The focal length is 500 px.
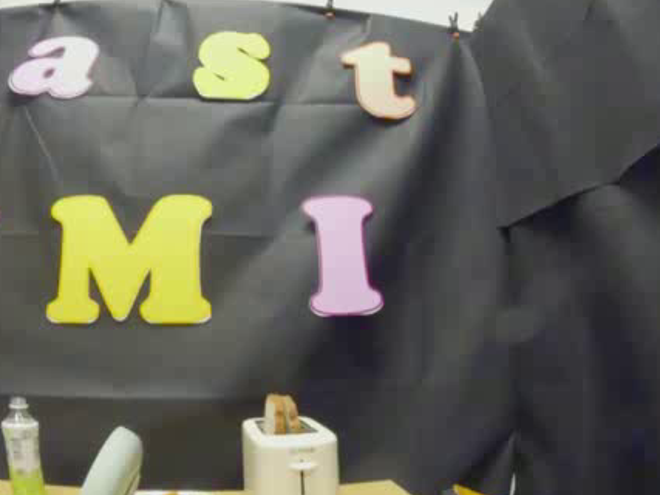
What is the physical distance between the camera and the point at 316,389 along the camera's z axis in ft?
3.272

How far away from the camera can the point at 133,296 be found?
3.136ft

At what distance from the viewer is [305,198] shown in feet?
3.671

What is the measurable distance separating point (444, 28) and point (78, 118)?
41.41 inches

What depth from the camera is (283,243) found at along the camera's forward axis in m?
1.073

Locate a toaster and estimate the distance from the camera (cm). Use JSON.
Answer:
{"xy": [288, 475], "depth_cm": 61.2}

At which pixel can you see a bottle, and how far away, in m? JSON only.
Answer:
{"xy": [23, 450], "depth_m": 0.601}

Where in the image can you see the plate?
(105,480)

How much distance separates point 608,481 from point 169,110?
129.3 cm

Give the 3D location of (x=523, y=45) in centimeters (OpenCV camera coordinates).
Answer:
(46.8, -58.3, 106.5)

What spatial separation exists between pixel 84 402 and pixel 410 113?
3.558 feet

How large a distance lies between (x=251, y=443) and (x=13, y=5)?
61.02 inches

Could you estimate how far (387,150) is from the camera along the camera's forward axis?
3.913 ft

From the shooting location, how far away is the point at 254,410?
947mm

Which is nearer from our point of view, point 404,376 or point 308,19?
point 404,376

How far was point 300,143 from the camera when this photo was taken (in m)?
1.149

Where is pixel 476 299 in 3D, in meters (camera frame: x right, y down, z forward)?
(0.344, 0.133, 1.127)

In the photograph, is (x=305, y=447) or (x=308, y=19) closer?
(x=305, y=447)

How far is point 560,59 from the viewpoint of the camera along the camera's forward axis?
93.2cm
